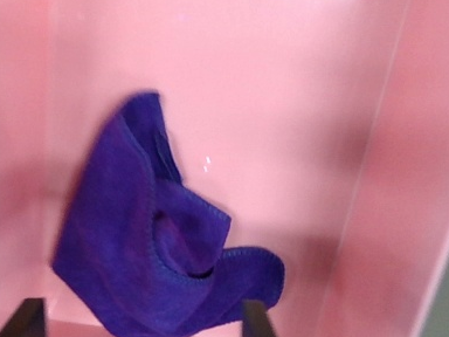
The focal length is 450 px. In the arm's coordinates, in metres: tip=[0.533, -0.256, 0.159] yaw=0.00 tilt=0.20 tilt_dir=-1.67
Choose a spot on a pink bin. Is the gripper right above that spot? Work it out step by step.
Pink bin: at (361, 259)
Where the gripper would land: (162, 178)
Gap right in the picture: about 0.134 m
Gap up in the picture: about -0.055 m
Picture right, in the arm's axes = (cos(yaw), sin(yaw)) = (cos(0.00), sin(0.00)) = (1.000, 0.000)
Picture up, in the arm's axes = (-sin(yaw), cos(yaw)) = (0.000, 1.000)
Move = gap right * picture right + gap up * picture up = 0.134 * (1.000, 0.000) + (-0.055) * (0.000, 1.000) = (0.134, -0.055) m
New position = tip + move = (0.533, -0.256) + (0.134, -0.055) = (0.667, -0.311) m
Length of the move = sqrt(0.134^2 + (-0.055)^2) = 0.145 m
Lined up (within 0.02 m)? 0.145 >= 0.02, so no
